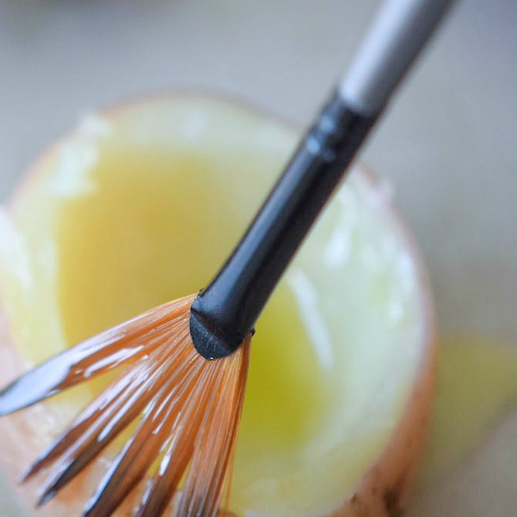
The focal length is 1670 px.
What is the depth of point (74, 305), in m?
0.176
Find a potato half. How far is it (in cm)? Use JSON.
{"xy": [301, 349], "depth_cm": 18.1}
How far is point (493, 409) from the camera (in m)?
0.190
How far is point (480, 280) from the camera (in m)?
0.198
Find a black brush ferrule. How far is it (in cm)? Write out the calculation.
Pixel: (277, 230)
Edge pixels: (201, 354), (353, 108)
Apparent size = sqrt((353 - 201)^2 + (354 - 108)^2) = 289 px
True size ≈ 2.6 cm
Depth = focal length * true size / apparent size = 1670 * 2.6 / 289 = 15.0 cm
